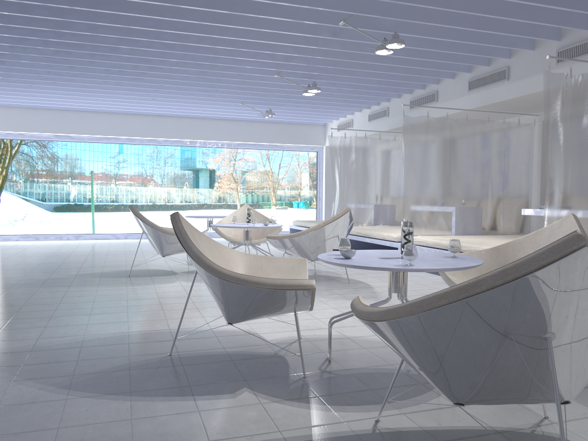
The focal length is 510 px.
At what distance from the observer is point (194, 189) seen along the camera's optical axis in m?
12.1

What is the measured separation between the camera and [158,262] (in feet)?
21.4

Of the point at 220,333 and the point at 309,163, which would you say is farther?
the point at 309,163

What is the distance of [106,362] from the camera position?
2.56 m

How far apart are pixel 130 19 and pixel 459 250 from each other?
12.7 ft

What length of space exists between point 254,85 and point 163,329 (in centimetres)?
494

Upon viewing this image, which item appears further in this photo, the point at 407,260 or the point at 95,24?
the point at 95,24

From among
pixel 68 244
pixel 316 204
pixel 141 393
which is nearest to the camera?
pixel 141 393

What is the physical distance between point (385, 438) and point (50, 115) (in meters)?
9.44

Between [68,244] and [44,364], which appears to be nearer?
[44,364]

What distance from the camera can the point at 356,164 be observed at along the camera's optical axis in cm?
832

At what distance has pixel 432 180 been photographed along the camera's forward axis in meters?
6.27

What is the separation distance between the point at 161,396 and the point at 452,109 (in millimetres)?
5335

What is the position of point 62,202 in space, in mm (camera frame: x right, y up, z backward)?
(-5073, 384, -11178)

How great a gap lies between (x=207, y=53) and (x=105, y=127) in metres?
4.75

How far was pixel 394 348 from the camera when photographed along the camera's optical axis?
5.23ft

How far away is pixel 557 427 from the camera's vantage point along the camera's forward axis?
1.87 metres

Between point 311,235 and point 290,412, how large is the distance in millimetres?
3003

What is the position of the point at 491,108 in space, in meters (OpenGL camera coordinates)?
(2.49, 1.42, -6.44)

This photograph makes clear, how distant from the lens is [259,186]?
41.3 ft

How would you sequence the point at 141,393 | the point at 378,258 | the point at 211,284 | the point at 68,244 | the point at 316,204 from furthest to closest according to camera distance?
the point at 316,204
the point at 68,244
the point at 378,258
the point at 211,284
the point at 141,393

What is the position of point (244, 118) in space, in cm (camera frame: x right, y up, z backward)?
(-103, 212, -1055)

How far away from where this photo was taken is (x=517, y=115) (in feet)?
22.7
